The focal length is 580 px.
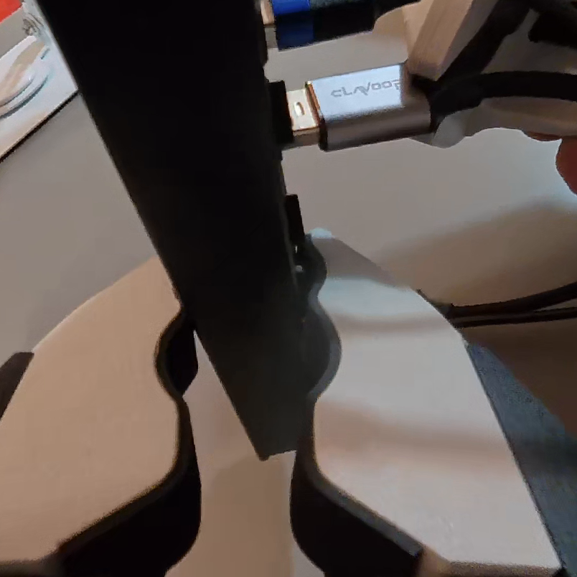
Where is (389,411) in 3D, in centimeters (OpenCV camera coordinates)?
(1.4, 1.8, 8.3)

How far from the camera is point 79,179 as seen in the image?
1.195 ft

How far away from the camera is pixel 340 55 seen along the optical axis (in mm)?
351

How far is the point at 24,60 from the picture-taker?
0.498 m

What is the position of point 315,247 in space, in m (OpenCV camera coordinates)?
(0.005, -0.008, 0.122)

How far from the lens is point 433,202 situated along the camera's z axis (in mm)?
254

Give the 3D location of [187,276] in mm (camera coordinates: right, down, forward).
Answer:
(-16, -2, 90)

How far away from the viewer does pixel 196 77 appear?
6.4 centimetres

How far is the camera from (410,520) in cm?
6.9

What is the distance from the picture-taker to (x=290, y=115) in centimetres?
10.3

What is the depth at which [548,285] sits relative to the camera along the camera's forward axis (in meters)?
0.211

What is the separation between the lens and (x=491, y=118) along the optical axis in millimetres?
140
